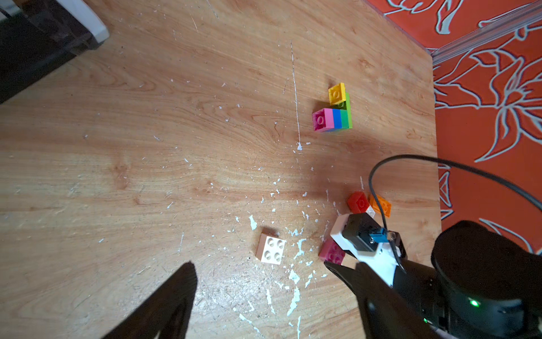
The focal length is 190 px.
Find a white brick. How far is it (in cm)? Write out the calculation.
Position in the image: (271, 249)
Edges: (267, 262), (273, 237)
Span in pixels = sqrt((273 - 267)**2 + (262 - 237)**2) = 26 px
True span ~ 3.7 cm
Depth = focal length * true span / span in pixels = 190 * 3.7 / 26 = 27.0 cm
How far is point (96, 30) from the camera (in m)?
0.187
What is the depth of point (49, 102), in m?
0.169
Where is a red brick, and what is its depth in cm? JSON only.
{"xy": [358, 202], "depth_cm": 39.0}
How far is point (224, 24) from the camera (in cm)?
27.1
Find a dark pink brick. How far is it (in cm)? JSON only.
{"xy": [332, 252], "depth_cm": 32.9}
